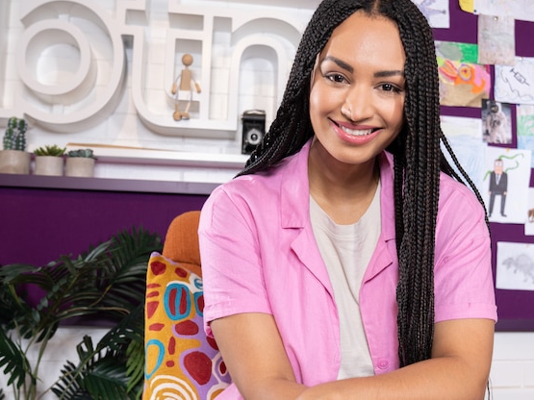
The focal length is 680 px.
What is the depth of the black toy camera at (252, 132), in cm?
284.2
